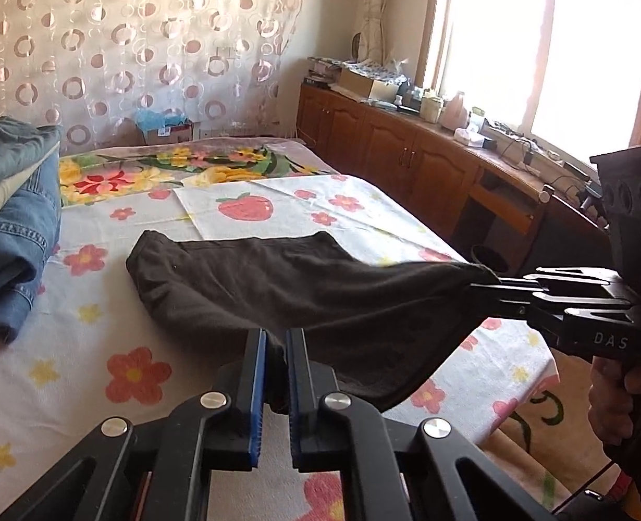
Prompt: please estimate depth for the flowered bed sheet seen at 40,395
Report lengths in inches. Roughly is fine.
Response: approximately 6 in

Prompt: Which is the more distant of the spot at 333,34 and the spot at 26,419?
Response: the spot at 333,34

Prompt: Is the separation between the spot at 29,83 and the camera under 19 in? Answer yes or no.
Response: no

